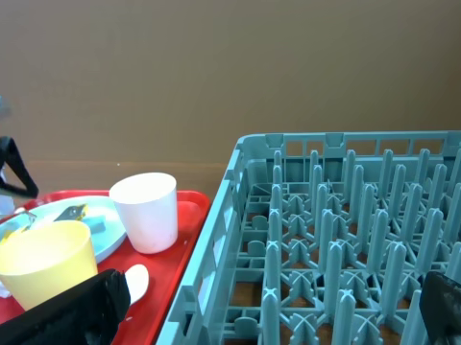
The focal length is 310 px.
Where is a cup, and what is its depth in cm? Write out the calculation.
Pixel: (143, 195)
Edges: (142, 174), (144, 253)
Size in pixels = sqrt((144 - 142)^2 + (253 - 174)^2) = 79 px
Physical size: about 9.8 cm
Distance from the camera = focal length * physical size / size in pixels = 310 * 9.8 / 79 = 38.5 cm
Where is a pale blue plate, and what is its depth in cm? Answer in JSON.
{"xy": [103, 220], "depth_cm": 42.0}
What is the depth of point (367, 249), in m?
0.38
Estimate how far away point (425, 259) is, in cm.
33.1
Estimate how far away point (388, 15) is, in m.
0.53
